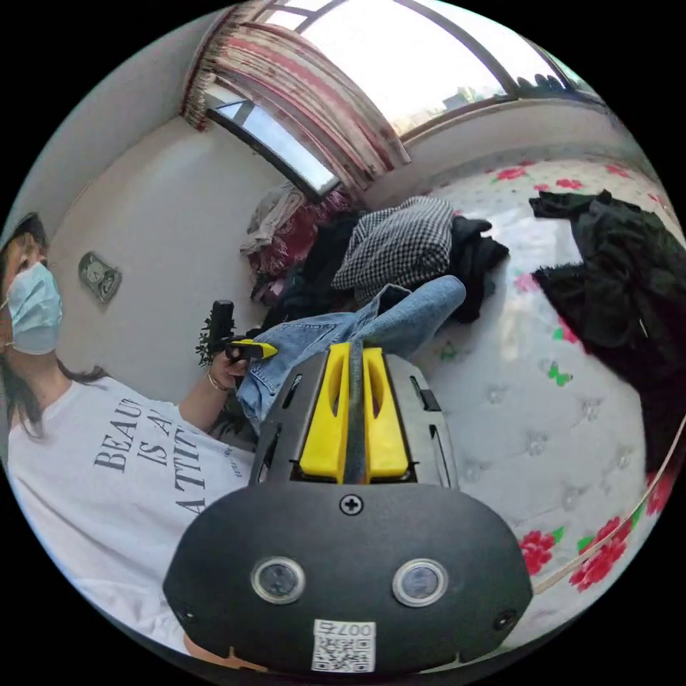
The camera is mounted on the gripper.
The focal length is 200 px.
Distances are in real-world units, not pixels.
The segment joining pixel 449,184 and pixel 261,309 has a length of 79.9 inches.
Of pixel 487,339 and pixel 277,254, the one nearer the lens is pixel 487,339.
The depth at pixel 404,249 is 17.7 inches.
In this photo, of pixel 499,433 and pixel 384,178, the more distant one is pixel 384,178.
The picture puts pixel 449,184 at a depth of 40.8 inches.
